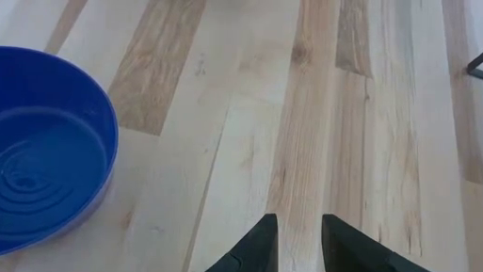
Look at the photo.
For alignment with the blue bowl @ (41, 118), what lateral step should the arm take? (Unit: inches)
6.5 inches left
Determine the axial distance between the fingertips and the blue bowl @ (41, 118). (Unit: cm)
about 10.6 centimeters
